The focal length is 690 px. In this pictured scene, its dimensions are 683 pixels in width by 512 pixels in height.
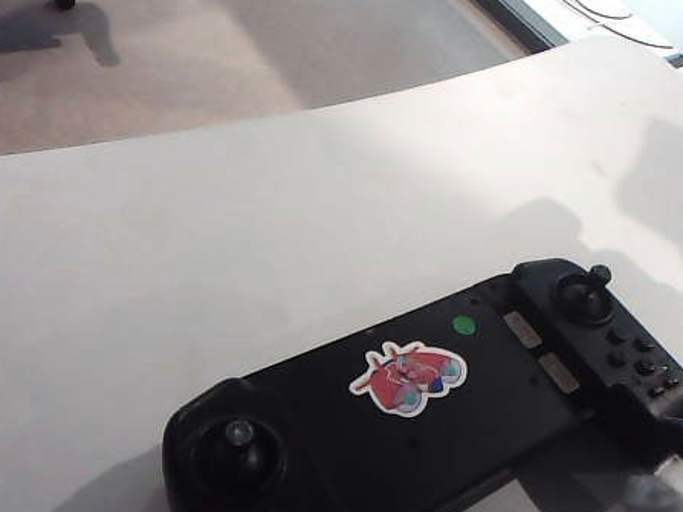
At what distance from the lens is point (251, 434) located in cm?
24.9

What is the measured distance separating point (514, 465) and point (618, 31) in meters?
1.889

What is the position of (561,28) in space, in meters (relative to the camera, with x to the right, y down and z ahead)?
(0.625, -0.647, 1.947)

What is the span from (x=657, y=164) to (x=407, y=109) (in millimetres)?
182

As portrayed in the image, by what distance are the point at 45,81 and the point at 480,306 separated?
1411 mm

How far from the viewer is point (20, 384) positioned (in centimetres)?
29.1

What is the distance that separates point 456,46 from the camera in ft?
6.265

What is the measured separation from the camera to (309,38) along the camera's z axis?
1802mm

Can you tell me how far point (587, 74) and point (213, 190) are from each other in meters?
0.321

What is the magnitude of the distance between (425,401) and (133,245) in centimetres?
16.2

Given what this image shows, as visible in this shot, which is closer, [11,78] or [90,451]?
[90,451]

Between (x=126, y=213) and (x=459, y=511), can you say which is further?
(x=126, y=213)

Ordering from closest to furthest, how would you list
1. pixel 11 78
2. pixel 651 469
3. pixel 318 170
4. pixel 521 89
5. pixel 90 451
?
pixel 90 451 → pixel 651 469 → pixel 318 170 → pixel 521 89 → pixel 11 78

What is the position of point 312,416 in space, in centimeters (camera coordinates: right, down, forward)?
(-1.1, 6.2, 26.8)

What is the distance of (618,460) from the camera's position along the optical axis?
31.3 cm

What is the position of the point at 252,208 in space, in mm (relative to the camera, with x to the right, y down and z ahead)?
(-47, -25, 379)

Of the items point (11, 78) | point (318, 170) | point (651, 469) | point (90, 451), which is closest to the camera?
point (90, 451)

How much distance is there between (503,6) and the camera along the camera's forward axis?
1985mm

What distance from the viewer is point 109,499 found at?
267 millimetres

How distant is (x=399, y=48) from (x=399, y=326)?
1.658m

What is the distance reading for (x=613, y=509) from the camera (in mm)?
296

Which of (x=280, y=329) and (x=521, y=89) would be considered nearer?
(x=280, y=329)

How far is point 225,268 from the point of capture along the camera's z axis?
1.143 feet
